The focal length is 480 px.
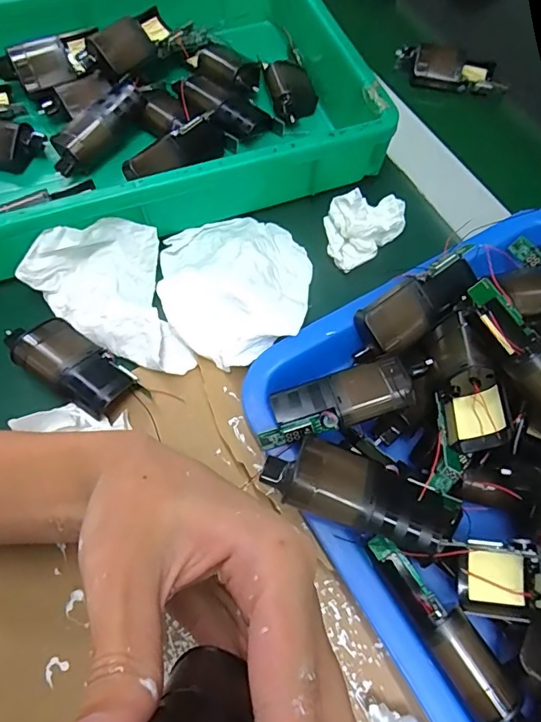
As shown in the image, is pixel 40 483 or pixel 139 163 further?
pixel 139 163

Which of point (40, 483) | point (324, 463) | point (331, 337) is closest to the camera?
point (40, 483)

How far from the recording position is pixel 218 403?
0.29 metres

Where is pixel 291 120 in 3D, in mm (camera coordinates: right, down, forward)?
(17, -198, 390)

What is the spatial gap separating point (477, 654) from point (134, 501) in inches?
6.53

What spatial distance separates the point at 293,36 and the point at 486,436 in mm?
386

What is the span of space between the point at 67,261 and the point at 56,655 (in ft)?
0.76

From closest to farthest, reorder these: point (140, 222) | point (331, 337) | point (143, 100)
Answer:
point (331, 337) → point (140, 222) → point (143, 100)

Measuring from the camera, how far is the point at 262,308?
0.30 meters

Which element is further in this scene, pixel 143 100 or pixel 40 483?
pixel 143 100

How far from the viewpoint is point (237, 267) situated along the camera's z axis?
0.32 m

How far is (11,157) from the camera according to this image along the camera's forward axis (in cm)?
38.0

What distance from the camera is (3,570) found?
0.27 metres

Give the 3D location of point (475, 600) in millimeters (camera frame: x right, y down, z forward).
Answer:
(100, 117, 234)

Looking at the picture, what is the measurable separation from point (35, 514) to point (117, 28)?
0.38m

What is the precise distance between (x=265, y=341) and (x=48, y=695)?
213mm

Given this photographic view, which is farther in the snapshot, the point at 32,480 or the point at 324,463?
the point at 324,463

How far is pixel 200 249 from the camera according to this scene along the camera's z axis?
348 millimetres

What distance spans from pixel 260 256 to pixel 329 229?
0.06 metres

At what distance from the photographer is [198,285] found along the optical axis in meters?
0.30

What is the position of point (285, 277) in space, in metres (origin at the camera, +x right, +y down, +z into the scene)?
(0.011, -0.058, 0.332)

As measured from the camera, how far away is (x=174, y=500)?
16.4 centimetres

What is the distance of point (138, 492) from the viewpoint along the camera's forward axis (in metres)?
0.17
